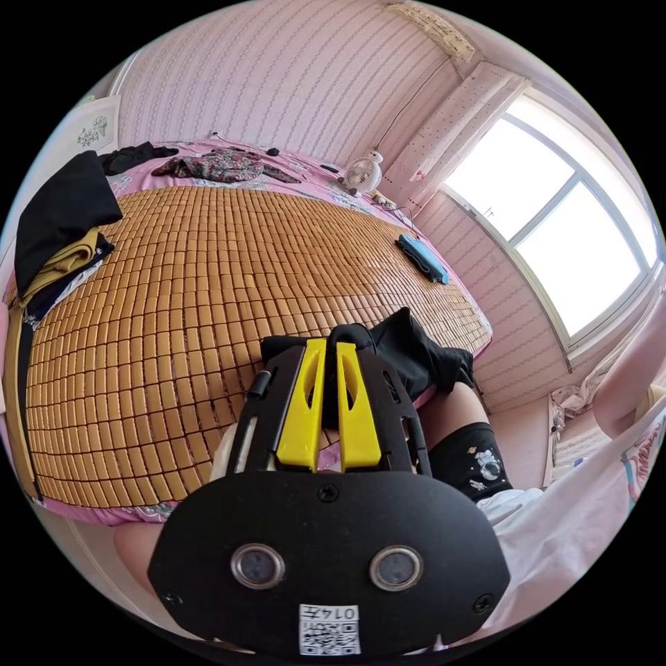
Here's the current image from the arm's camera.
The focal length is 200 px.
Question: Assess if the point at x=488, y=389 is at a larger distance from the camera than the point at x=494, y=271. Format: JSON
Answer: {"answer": true}

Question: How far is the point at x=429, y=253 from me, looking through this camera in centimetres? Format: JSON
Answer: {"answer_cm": 91.8}

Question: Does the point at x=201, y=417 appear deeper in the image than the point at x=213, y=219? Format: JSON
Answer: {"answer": false}

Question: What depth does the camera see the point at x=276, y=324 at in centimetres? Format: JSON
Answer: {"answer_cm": 36.8}

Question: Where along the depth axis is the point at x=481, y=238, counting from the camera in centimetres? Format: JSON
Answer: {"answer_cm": 138.9}

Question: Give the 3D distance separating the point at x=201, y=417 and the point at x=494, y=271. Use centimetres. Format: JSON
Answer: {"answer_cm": 212.0}

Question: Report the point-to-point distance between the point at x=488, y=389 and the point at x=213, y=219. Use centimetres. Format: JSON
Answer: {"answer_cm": 238.8}

